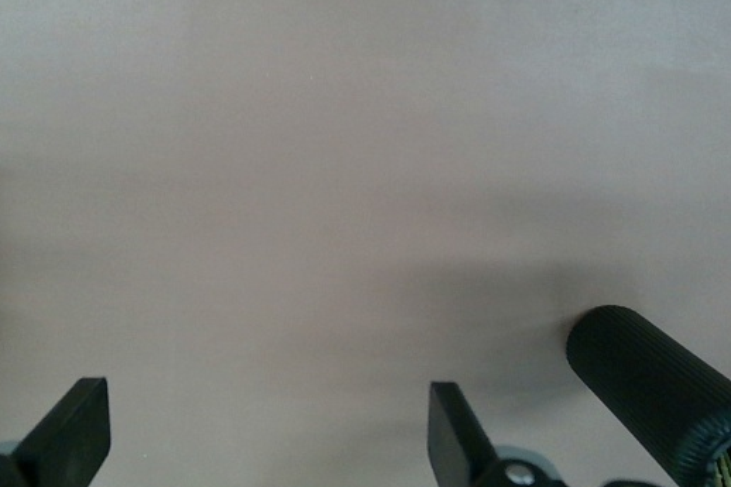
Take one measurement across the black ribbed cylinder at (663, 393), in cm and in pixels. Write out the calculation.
True span ≈ 18.7 cm
Endpoints: (581, 319), (724, 449)
Apparent span = √((724 − 581)² + (449 − 319)²) = 193 px
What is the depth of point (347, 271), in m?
0.584
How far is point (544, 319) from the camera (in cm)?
60.4
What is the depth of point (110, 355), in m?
0.599
